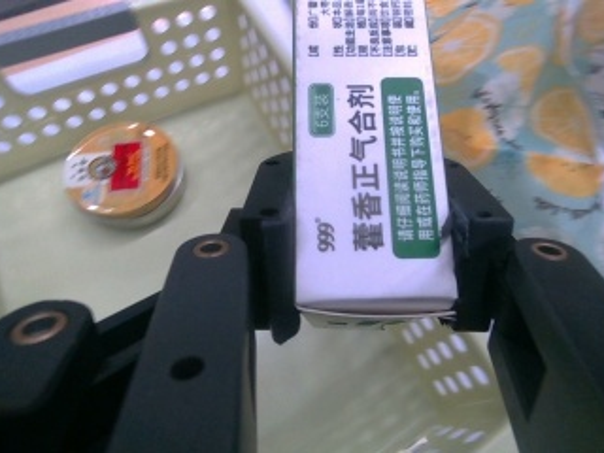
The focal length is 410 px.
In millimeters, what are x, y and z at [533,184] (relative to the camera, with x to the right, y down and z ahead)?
(126, -23, 215)

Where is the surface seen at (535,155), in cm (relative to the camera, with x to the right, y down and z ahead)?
(12.8, -3.9, 21.5)

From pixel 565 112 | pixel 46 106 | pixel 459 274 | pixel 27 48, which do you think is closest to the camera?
pixel 459 274

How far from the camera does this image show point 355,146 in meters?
0.097

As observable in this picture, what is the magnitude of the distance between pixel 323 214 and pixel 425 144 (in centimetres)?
3.0

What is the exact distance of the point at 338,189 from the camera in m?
0.095

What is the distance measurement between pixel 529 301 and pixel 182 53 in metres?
0.272

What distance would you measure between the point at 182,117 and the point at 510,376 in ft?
0.945

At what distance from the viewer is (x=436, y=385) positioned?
0.682 feet

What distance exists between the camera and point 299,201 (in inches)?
3.72

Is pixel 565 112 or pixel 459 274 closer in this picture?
pixel 459 274

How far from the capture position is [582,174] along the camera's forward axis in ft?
0.687

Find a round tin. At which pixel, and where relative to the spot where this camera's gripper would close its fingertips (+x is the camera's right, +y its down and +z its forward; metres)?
(123, 172), offset (-0.122, -0.029, 0.155)

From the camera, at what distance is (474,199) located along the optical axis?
9.1cm

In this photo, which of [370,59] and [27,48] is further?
[27,48]

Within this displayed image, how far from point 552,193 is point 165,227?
0.231m

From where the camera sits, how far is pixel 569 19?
0.215 metres

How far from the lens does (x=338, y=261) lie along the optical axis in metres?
0.090
